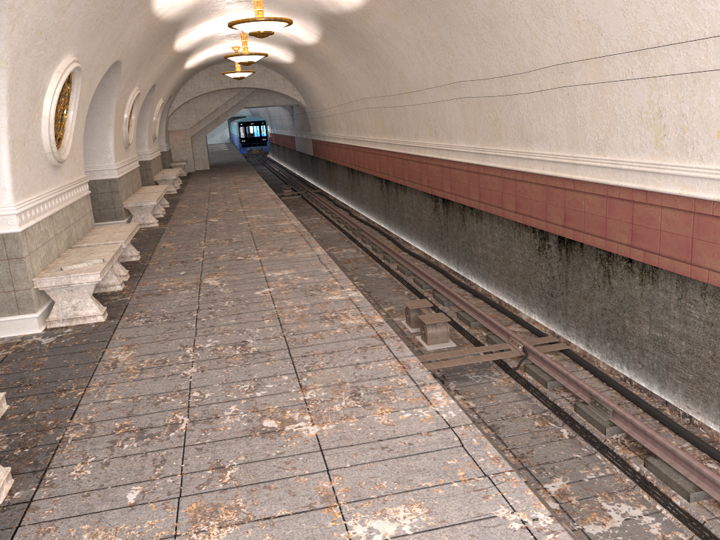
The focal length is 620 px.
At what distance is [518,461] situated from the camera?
17.4 feet

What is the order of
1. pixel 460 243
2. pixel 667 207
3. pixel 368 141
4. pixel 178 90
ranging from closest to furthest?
pixel 667 207 → pixel 460 243 → pixel 368 141 → pixel 178 90

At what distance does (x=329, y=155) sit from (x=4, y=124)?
655 inches

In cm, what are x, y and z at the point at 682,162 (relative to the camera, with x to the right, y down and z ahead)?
(266, -89, 515)

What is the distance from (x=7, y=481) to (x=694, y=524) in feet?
14.2

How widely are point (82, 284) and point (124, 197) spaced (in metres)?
6.39

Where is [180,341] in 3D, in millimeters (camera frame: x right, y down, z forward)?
(-1559, 619, 5410)

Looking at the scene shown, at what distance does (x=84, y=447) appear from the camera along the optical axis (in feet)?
12.1

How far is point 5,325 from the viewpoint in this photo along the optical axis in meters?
5.85

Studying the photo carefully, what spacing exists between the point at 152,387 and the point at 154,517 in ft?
5.29

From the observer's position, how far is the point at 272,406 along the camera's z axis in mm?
4064

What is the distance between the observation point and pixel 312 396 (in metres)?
4.17

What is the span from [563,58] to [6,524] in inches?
239

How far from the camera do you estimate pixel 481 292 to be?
9754 millimetres

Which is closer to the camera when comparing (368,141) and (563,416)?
(563,416)

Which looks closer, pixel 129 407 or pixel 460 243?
pixel 129 407

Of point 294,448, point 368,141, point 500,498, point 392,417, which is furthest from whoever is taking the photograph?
point 368,141

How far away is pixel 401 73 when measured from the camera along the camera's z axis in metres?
11.4

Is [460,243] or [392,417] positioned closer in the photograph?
[392,417]

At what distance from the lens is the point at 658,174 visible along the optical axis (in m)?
5.44

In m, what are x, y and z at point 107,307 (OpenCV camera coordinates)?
(-2.67, 0.40, 6.60)

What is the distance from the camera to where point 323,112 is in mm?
21298

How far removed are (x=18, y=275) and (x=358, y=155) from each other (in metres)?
12.2
